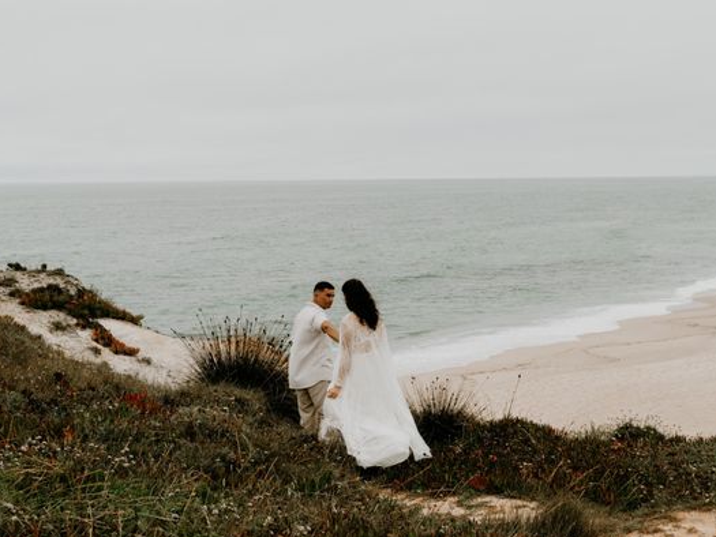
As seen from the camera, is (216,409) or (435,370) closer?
(216,409)

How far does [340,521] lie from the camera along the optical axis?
474 cm

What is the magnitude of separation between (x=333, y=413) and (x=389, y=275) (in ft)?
117

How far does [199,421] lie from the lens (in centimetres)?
759

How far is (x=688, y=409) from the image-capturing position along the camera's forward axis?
14.2 meters

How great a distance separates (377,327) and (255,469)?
2406 mm

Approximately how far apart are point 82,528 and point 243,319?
89.1 feet

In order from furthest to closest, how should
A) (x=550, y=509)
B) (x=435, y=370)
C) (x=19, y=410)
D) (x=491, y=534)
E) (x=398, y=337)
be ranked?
(x=398, y=337) > (x=435, y=370) > (x=19, y=410) > (x=550, y=509) > (x=491, y=534)

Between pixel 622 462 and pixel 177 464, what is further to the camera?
pixel 622 462

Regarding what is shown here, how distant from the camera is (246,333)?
11722 mm

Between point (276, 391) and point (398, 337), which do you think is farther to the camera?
point (398, 337)

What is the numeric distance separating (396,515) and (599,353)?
1793cm

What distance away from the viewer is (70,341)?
14556 millimetres

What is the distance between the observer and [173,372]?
14056 mm

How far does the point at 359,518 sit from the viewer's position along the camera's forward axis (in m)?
4.80

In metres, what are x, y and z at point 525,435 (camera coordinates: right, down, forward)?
(2.05, 2.04, 8.90)

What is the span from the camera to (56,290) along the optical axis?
1719cm

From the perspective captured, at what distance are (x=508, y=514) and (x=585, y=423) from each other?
26.0 feet

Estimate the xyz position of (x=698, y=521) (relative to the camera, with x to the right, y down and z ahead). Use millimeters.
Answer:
(2869, 2128, 6146)

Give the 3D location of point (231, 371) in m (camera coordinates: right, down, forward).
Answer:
(-1.96, 1.59, 11.29)

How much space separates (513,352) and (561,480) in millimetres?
15887

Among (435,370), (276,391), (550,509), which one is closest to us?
(550,509)

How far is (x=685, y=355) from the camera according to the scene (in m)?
20.6
